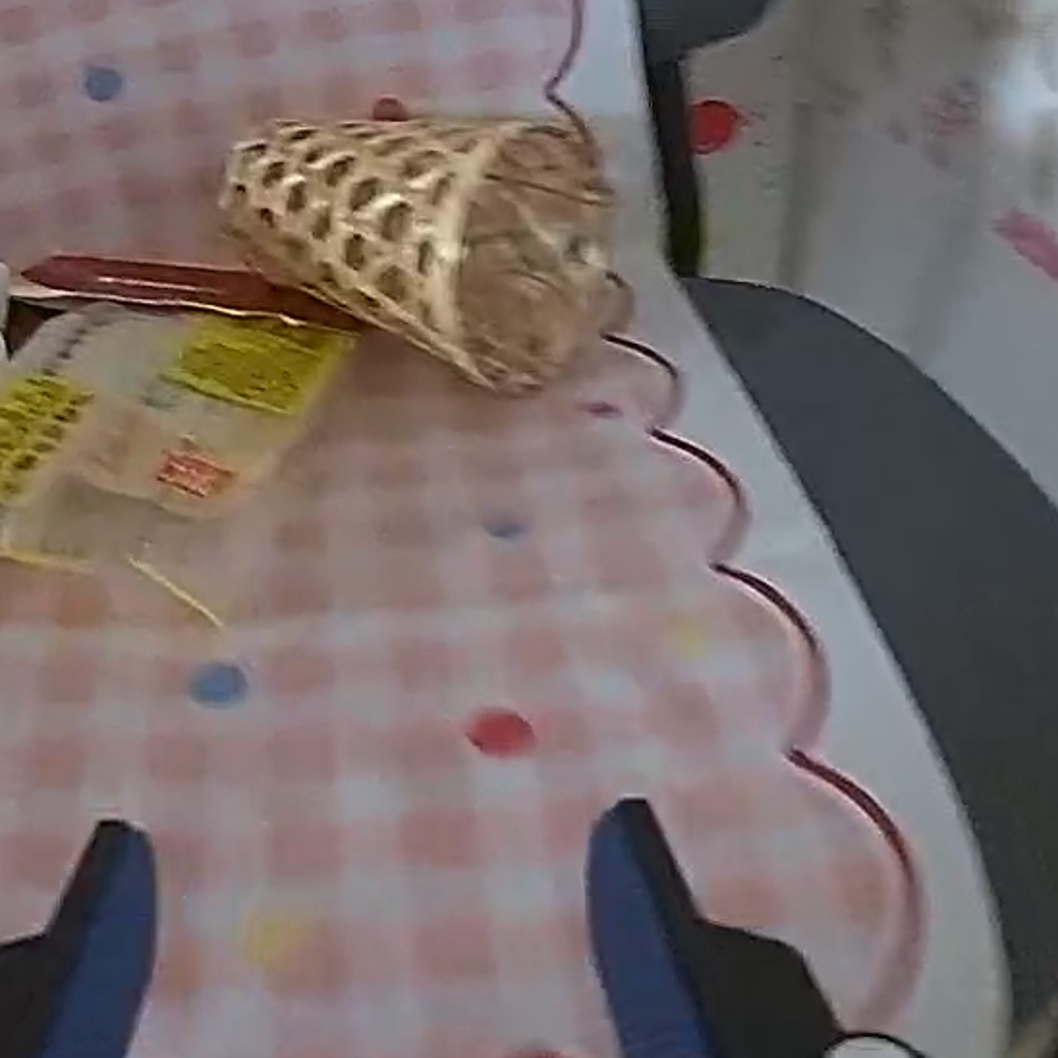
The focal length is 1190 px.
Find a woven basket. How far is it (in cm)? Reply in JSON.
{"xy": [460, 238], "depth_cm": 35.0}
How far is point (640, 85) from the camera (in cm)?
45.0
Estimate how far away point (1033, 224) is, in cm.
55.8
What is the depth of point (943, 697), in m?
0.27
